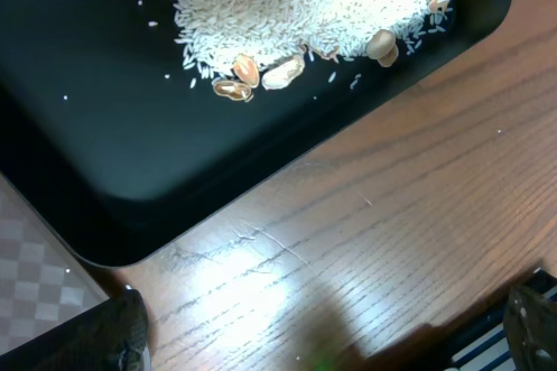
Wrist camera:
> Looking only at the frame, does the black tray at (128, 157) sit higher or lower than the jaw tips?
higher
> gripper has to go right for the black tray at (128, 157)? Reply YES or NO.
NO
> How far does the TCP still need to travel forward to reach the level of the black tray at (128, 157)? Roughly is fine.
13 cm
